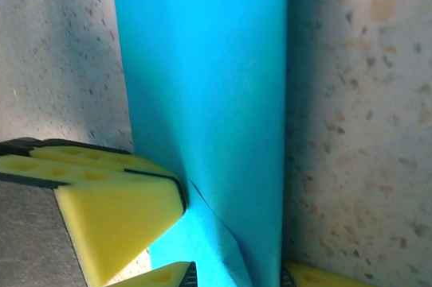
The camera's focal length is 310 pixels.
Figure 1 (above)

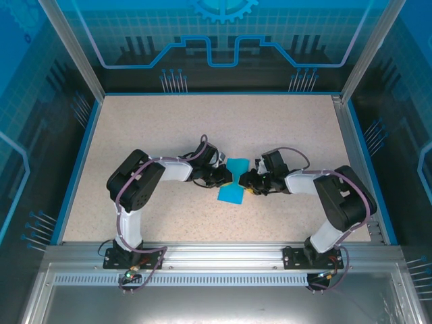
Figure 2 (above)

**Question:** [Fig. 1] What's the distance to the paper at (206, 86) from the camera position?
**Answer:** About 8.9 cm.

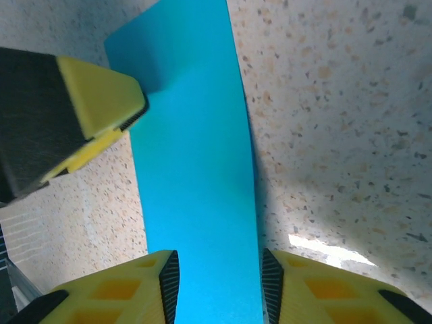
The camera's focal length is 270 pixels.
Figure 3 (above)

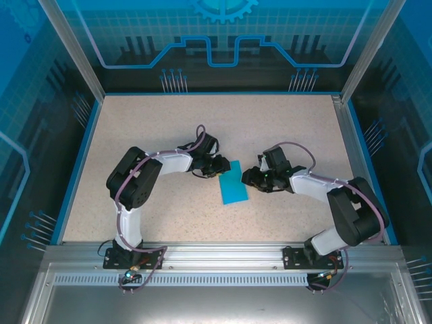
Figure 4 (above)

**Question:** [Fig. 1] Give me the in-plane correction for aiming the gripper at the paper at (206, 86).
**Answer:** 0.9 cm to the left; 5.2 cm up.

